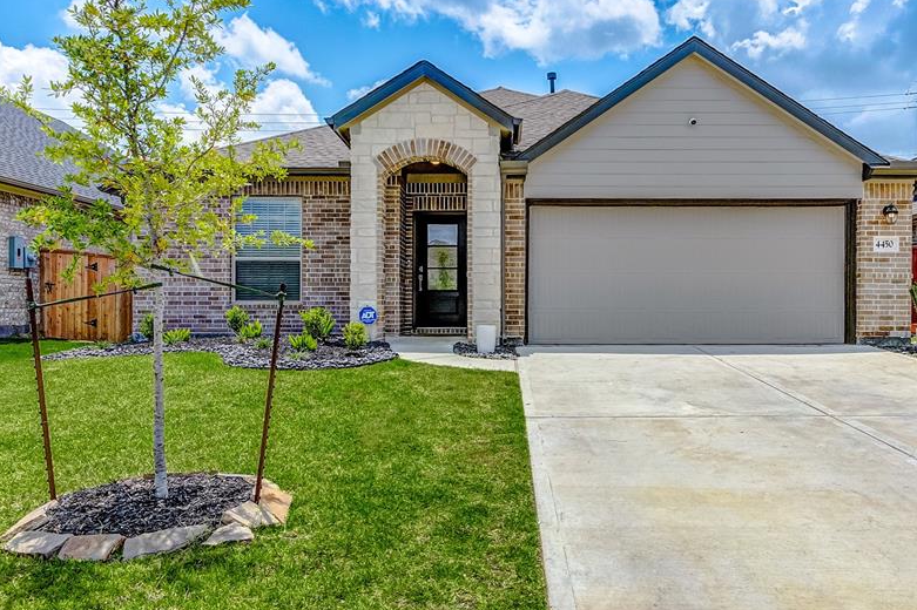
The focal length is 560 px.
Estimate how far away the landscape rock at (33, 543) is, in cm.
286.7
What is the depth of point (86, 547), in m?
2.838
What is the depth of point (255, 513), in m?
3.176
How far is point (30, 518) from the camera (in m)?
3.078
